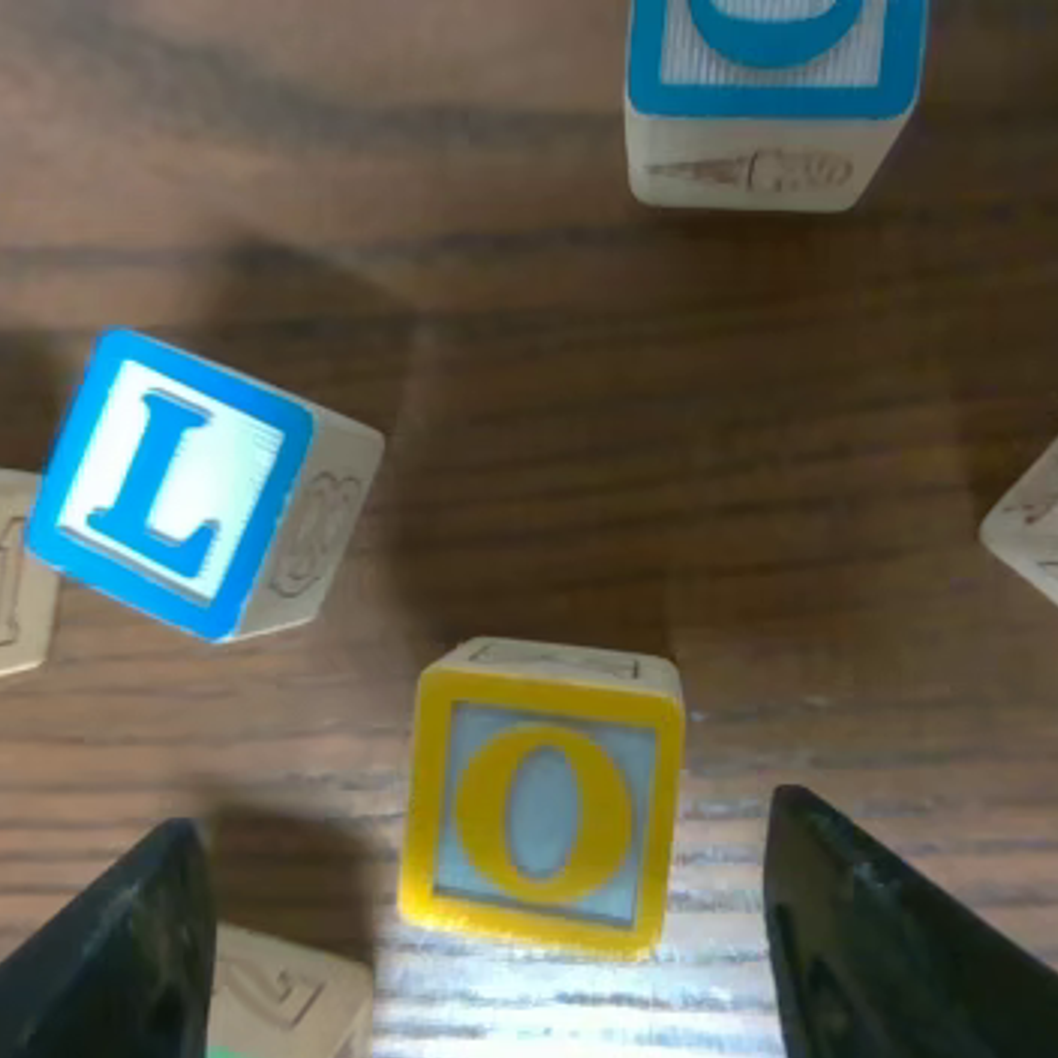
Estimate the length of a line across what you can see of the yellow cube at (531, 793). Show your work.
Real size ~ 2.9 cm
Edge pixels: (411, 781), (674, 809)
Size in pixels = sqrt((674 - 411)**2 + (809 - 781)**2) = 264 px
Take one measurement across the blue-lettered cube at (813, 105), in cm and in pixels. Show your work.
Real size ~ 3.0 cm
Edge pixels: (626, 105), (915, 105)
Size in pixels = 915 - 626 = 289 px
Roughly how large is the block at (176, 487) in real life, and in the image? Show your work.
Real size ~ 4.0 cm
Edge pixels: (58, 439), (342, 555)
Size in pixels = sqrt((342 - 58)**2 + (555 - 439)**2) = 307 px
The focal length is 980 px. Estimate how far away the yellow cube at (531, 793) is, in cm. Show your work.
Distance from the camera = focal length * real size / size in pixels = 980 * 2.9 / 264 = 10.8 cm
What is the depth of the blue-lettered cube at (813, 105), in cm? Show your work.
Distance from the camera = focal length * real size / size in pixels = 980 * 3.0 / 289 = 10.2 cm
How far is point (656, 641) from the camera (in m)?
0.14
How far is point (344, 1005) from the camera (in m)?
0.13
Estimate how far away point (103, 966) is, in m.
0.07
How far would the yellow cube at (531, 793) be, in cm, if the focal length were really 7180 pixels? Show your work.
Distance from the camera = focal length * real size / size in pixels = 7180 * 2.9 / 264 = 78.9 cm
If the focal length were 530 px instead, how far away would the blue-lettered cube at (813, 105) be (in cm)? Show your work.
Distance from the camera = focal length * real size / size in pixels = 530 * 3.0 / 289 = 5.5 cm
